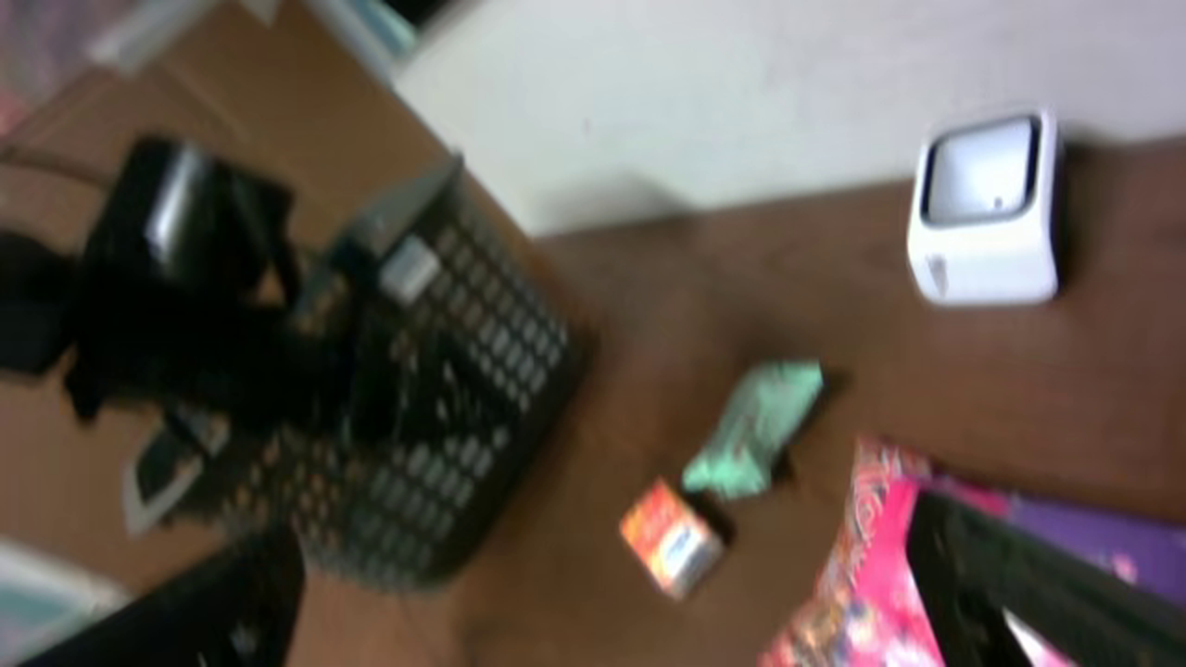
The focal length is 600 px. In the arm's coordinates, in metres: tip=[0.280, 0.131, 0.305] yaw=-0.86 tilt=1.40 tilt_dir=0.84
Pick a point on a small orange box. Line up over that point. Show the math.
Small orange box: at (673, 540)
Spot straight below the gripper: below the picture
Offset right in the picture ≈ -0.129 m
Offset up in the picture ≈ 0.205 m
Picture right, in the arm's axes = (cos(yaw), sin(yaw)) = (cos(-0.86), sin(-0.86)) = (0.652, -0.758)
Picture up, in the arm's axes = (-sin(yaw), cos(yaw)) = (0.758, 0.652)
Move = offset right × picture right + offset up × picture up = -0.129 × (0.652, -0.758) + 0.205 × (0.758, 0.652) = (0.071, 0.231) m
Target = tip + move = (0.280, 0.131) + (0.071, 0.231) = (0.351, 0.362) m
Distance to move = √(0.071² + 0.231²) = 0.242 m
Already lined up (within 0.02 m)? 0.242 ≥ 0.02, so no
